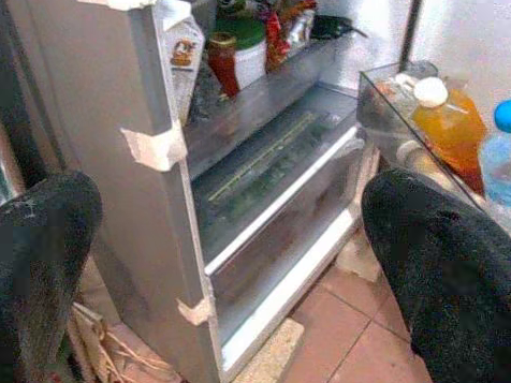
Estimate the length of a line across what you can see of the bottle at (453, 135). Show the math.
Real span: about 7.3 cm
Edge pixels: (432, 149), (480, 119)
Span in pixels = sqrt((480 - 432)^2 + (149 - 119)^2) = 57 px
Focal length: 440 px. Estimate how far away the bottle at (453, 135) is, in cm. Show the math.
Distance = focal length * real span / span in pixels = 440 * 7.3 / 57 = 56.4 cm
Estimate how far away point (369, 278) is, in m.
0.960
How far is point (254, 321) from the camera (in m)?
0.798
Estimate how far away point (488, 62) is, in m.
0.631
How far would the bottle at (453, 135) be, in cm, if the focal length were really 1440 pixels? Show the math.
Distance = focal length * real span / span in pixels = 1440 * 7.3 / 57 = 184.4 cm
